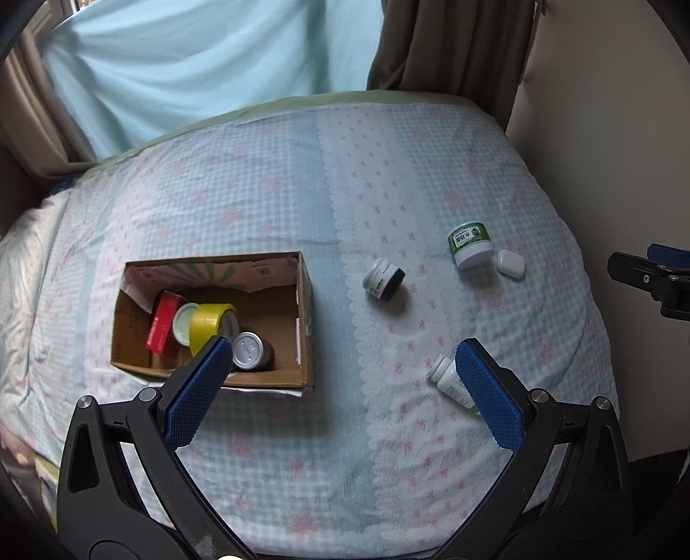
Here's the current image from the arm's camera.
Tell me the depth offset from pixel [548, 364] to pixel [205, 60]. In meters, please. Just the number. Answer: 0.293
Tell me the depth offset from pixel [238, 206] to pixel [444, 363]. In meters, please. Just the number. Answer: -0.157
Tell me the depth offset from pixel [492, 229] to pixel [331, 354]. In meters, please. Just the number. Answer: -0.075
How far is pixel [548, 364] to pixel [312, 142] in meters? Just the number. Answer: 0.653
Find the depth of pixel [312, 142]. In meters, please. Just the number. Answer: 0.557
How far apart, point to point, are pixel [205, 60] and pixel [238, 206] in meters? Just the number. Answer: 0.661
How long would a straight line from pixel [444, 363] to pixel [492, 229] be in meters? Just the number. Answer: 0.275
